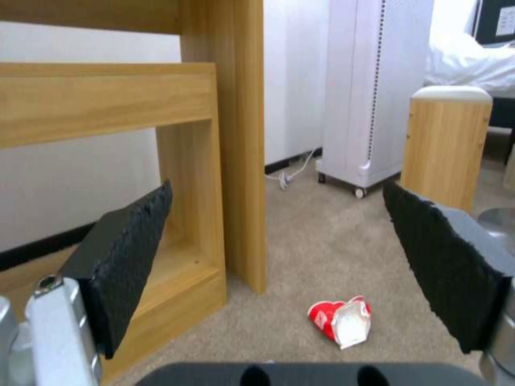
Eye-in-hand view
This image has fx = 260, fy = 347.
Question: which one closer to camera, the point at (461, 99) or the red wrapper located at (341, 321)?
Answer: the red wrapper located at (341, 321)

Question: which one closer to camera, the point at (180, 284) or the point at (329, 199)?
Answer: the point at (180, 284)

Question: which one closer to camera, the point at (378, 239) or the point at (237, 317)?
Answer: the point at (237, 317)

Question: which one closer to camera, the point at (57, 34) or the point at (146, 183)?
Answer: the point at (57, 34)

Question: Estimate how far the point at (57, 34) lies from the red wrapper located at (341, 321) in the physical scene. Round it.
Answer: about 108 cm

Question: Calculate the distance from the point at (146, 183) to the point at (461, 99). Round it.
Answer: about 121 cm

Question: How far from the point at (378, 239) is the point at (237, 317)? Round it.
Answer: about 60 cm

